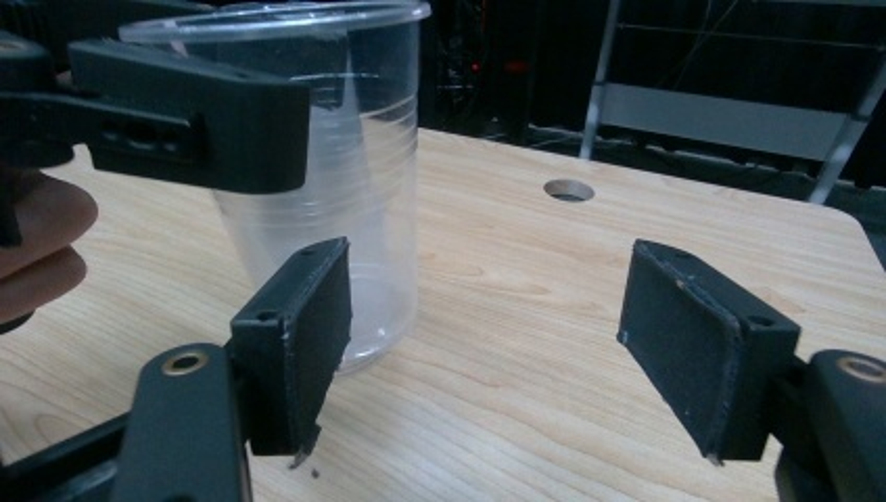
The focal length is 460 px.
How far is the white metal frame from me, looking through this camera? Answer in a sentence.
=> The image puts the white metal frame at a depth of 54.6 inches.
